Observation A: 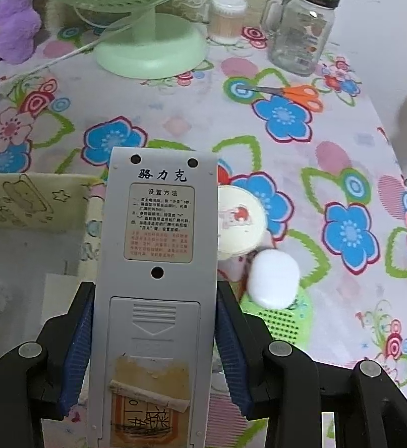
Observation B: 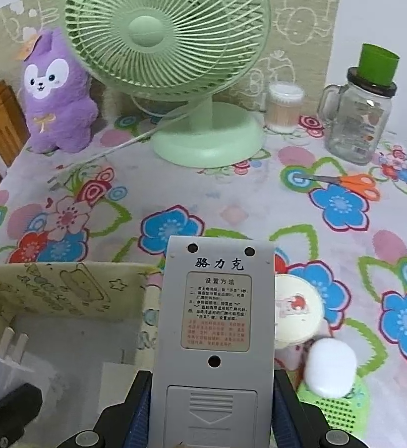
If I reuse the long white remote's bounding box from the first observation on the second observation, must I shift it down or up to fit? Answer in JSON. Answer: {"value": "down"}
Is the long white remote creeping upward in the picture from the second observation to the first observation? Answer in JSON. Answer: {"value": "yes"}
